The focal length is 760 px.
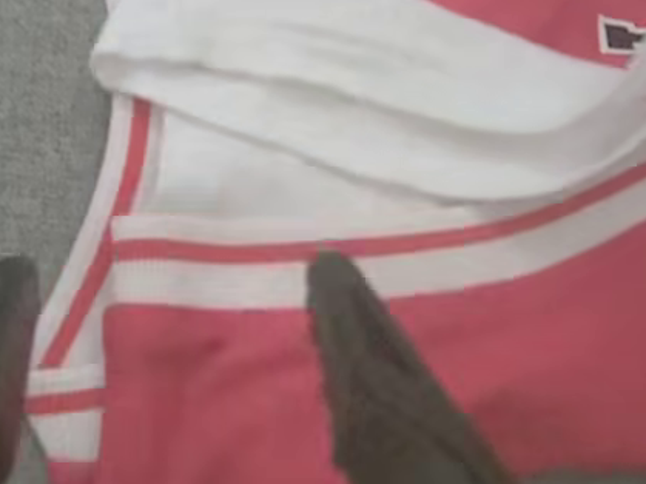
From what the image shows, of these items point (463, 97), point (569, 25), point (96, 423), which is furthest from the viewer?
point (569, 25)

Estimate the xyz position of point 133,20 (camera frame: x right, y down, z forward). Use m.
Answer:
(-0.038, -0.045, 0.146)

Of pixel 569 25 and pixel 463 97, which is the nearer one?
pixel 463 97

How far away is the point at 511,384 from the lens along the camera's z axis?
15.4 cm

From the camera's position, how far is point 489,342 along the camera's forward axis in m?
0.157

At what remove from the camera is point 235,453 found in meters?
0.128

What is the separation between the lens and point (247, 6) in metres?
0.154

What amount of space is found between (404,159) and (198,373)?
0.206 ft

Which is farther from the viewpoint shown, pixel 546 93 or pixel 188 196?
pixel 546 93

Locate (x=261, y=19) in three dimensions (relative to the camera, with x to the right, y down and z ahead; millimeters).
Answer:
(-13, -46, 155)

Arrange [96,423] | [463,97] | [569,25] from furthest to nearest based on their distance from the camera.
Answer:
[569,25], [463,97], [96,423]

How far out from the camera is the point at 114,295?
128mm

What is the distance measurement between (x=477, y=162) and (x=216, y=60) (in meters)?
0.059

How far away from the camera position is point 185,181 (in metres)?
0.142

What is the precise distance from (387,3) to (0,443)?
125mm

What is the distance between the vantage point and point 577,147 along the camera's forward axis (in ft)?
0.553

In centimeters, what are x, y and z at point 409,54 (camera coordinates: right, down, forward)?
(1.8, -4.0, 16.5)

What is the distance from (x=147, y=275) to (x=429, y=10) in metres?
0.088

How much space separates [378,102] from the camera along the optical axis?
0.159 m

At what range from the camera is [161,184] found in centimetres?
14.0

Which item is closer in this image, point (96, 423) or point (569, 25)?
point (96, 423)

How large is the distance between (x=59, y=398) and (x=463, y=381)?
75 mm

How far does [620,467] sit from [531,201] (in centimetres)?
5.8
